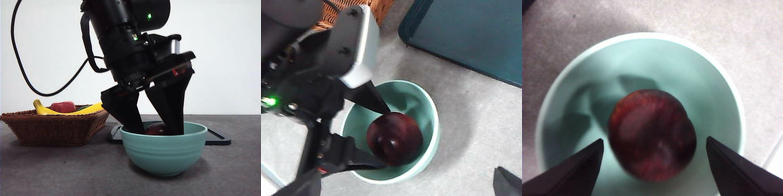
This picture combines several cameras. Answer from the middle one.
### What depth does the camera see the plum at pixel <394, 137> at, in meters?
0.326

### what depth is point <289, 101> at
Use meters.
0.250

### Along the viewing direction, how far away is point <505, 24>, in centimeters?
38.4

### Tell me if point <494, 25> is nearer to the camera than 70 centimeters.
Yep

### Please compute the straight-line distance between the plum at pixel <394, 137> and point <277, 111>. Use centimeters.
12.4

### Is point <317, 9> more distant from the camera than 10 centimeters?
Yep

